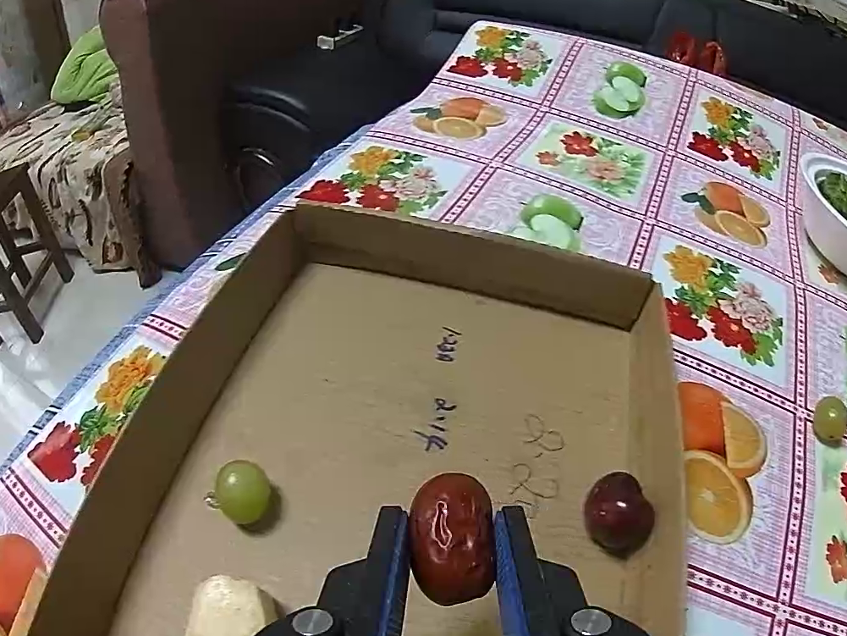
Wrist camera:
The width across the dark red fruit works out to 0.027 m.
The estimated depth of the red date from the camera is 0.110 m.
In camera coordinates, the shallow cardboard box has a depth of 0.275 m.
Checking the green grape against the pale fruit chunk, the one with less depth is the pale fruit chunk.
